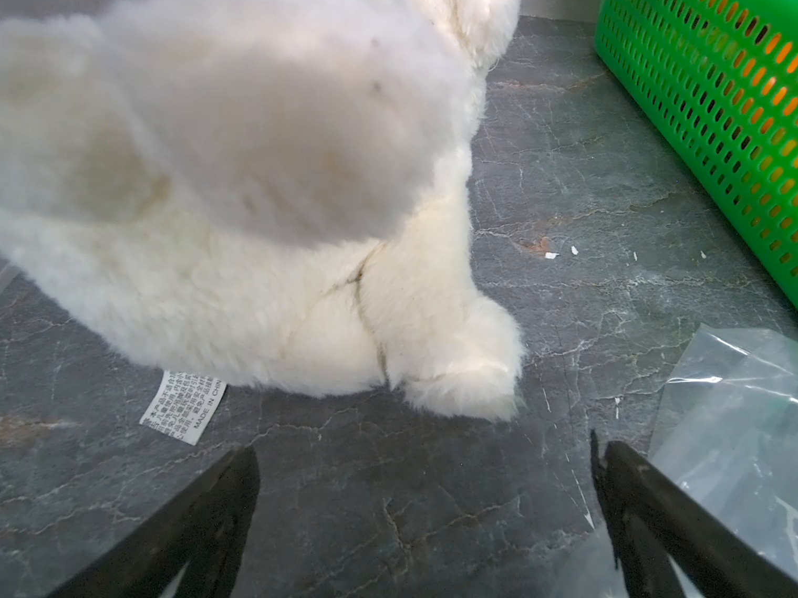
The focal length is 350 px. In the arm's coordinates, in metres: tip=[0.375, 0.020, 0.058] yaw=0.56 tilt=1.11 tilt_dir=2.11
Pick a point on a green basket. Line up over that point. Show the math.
Green basket: at (791, 111)
Where the gripper would land: (424, 490)
Offset right in the picture: about 0.169 m
Offset up in the picture: about 0.135 m
Picture right, in the arm's axes = (cos(yaw), sin(yaw)) = (cos(0.56), sin(0.56)) = (0.847, 0.531)
Picture up, in the arm's axes = (-sin(yaw), cos(yaw)) = (-0.531, 0.847)
Move = offset right * picture right + offset up * picture up = 0.169 * (0.847, 0.531) + 0.135 * (-0.531, 0.847) = (0.071, 0.204) m
Goal = tip + move = (0.375, 0.020) + (0.071, 0.204) = (0.446, 0.224) m
Length of the move = sqrt(0.071^2 + 0.204^2) = 0.216 m
Lined up already (within 0.02 m)? 0.216 >= 0.02, so no
